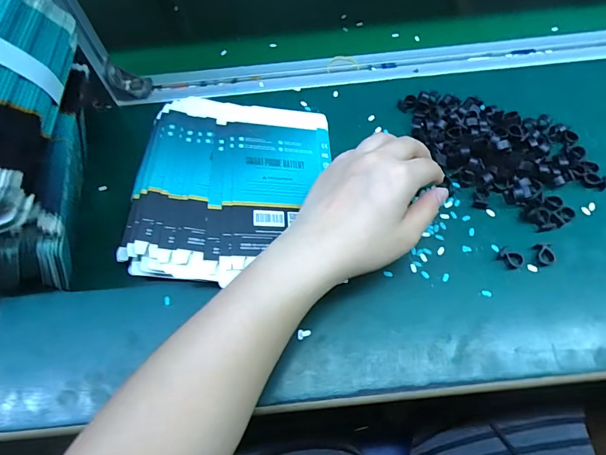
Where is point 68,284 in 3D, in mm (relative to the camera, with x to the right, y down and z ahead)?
(-187, 45, 305)

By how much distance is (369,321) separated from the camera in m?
0.290

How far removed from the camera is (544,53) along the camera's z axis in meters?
0.414

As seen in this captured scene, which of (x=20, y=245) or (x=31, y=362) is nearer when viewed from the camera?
(x=20, y=245)

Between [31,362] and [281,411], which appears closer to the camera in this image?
[281,411]

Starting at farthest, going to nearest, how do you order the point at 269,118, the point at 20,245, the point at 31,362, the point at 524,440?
the point at 524,440 → the point at 269,118 → the point at 31,362 → the point at 20,245

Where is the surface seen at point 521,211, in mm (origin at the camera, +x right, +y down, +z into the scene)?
(185, -14, 324)

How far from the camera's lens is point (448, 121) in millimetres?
345

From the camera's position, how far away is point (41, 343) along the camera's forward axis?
0.299 metres

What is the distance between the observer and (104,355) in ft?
0.958

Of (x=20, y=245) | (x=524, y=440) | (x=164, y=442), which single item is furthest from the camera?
(x=524, y=440)

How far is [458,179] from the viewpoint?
1.105 feet

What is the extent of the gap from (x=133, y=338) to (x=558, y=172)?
373 millimetres

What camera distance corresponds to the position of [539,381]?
0.880 ft

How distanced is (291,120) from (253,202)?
0.100m

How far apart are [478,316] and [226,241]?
20.0 cm

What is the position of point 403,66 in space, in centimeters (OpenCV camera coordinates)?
(10.7, -17.1, 40.7)

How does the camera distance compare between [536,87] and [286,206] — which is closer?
[286,206]

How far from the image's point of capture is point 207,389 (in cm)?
22.0

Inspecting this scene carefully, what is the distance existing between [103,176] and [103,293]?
0.115m

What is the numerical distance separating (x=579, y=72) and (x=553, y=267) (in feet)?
0.789

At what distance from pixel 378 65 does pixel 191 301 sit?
30.9cm

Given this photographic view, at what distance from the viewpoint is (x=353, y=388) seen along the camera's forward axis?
27.0cm
